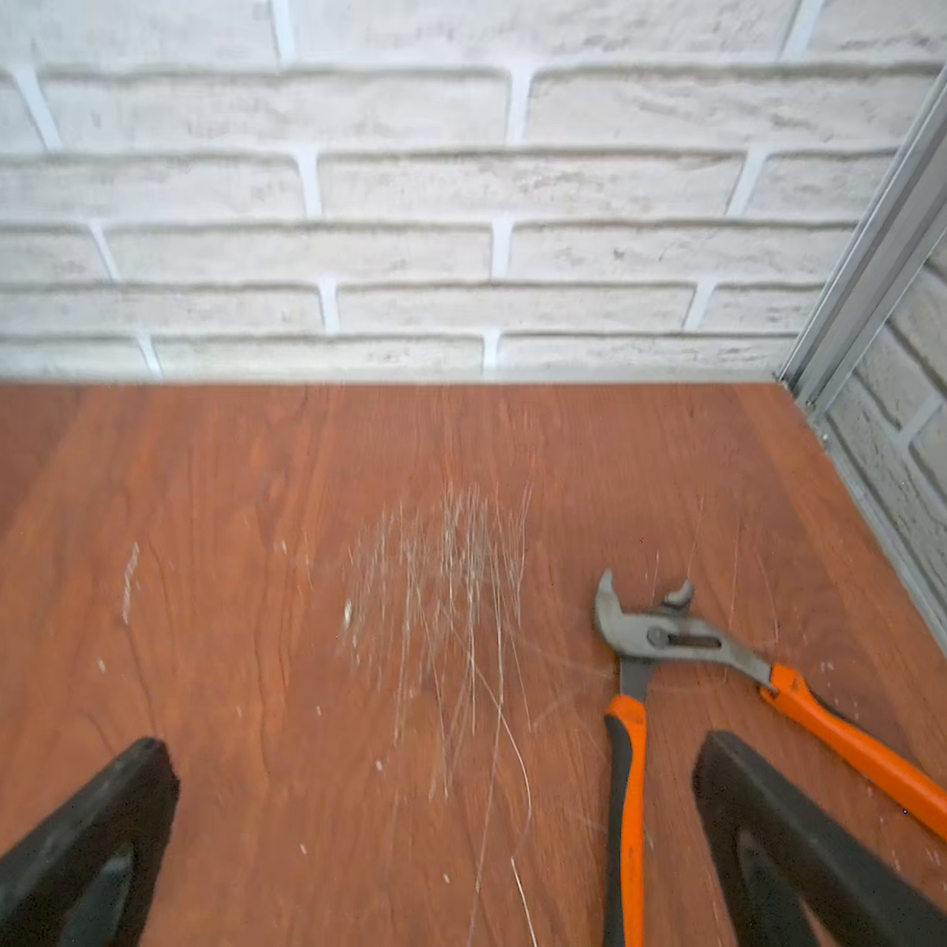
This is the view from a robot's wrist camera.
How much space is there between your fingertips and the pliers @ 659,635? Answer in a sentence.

The gap between the jaw tips and the pliers @ 659,635 is about 226 millimetres.

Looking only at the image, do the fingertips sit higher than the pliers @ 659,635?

No.

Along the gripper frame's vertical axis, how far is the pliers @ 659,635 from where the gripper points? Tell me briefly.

Move the gripper 116 millimetres down.

